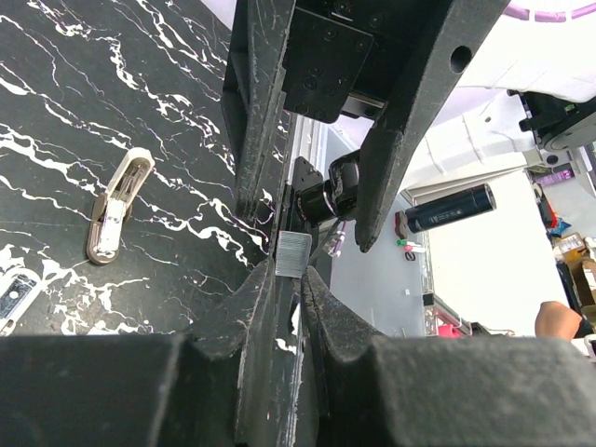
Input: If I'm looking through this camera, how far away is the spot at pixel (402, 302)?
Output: It's 808 mm away.
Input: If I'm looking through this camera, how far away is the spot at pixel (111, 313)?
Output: It's 334 mm away.
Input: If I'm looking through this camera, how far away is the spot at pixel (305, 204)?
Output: It's 587 mm away.
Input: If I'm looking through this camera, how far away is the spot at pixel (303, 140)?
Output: It's 688 mm away.
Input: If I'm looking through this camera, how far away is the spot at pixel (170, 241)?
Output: It's 405 mm away.
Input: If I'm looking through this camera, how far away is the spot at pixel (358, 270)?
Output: It's 704 mm away.
